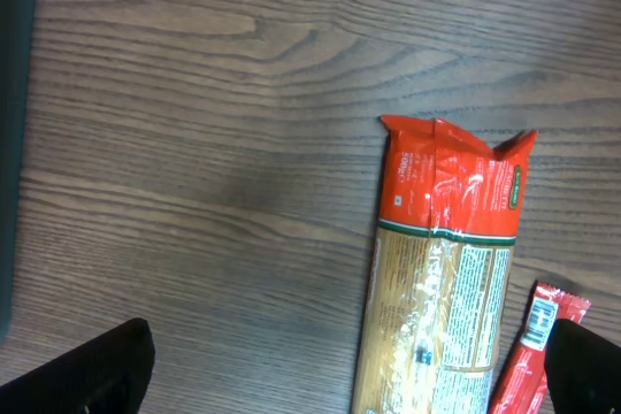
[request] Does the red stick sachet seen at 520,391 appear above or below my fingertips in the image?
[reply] The red stick sachet seen at 520,391 appears below the fingertips in the image.
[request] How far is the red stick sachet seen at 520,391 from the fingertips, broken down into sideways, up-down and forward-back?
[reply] 11.8 cm right, 14.6 cm down and 9.8 cm forward, relative to the hand.
